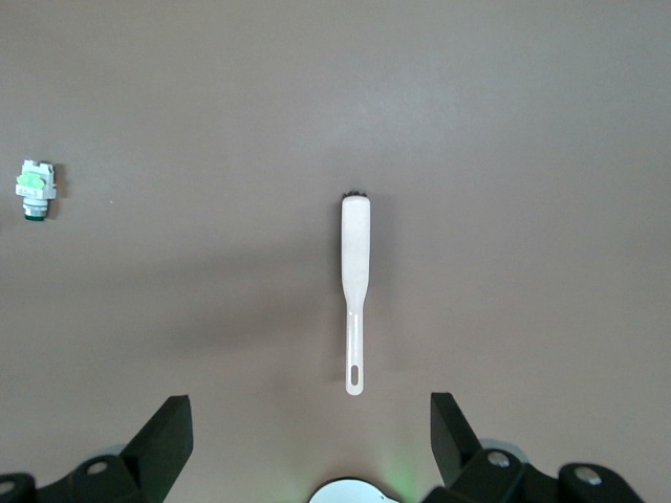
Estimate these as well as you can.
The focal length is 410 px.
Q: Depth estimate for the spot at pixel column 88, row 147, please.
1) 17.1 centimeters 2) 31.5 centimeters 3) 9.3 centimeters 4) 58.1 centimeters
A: 4)
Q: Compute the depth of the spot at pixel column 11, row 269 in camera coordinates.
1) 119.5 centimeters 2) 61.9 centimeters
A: 2)
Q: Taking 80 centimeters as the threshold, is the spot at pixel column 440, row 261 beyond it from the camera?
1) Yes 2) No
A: 2)
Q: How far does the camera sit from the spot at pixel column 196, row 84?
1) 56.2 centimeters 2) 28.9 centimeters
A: 1)
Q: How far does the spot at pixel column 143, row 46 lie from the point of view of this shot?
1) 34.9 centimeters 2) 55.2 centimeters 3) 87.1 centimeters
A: 2)
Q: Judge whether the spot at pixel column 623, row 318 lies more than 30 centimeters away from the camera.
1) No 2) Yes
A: 2)
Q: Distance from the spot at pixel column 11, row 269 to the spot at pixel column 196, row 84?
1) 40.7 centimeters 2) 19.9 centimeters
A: 1)
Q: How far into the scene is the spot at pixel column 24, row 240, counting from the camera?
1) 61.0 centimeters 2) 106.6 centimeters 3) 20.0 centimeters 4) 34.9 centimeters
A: 1)
